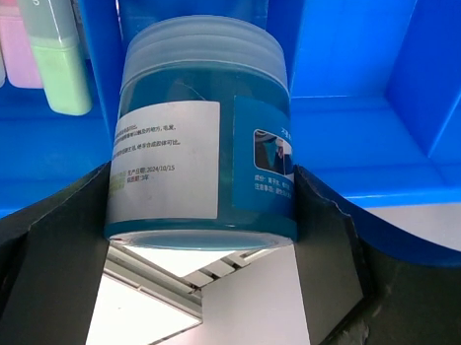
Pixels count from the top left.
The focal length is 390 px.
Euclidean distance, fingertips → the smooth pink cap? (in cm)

11.1

